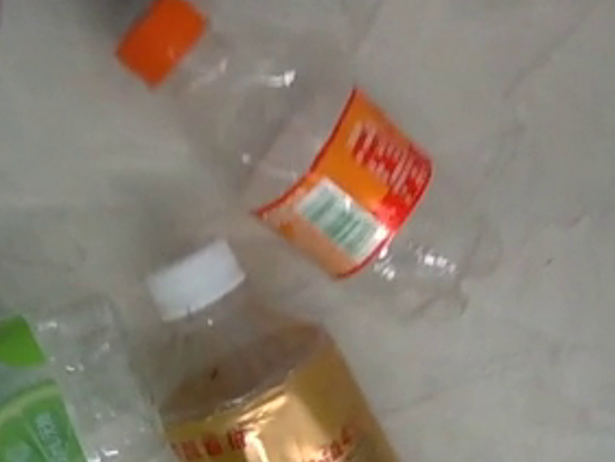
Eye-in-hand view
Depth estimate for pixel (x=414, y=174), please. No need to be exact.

305 mm

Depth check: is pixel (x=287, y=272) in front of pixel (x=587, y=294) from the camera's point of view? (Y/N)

Y

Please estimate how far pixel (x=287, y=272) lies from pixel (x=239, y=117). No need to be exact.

66 mm

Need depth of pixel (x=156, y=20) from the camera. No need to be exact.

280 mm

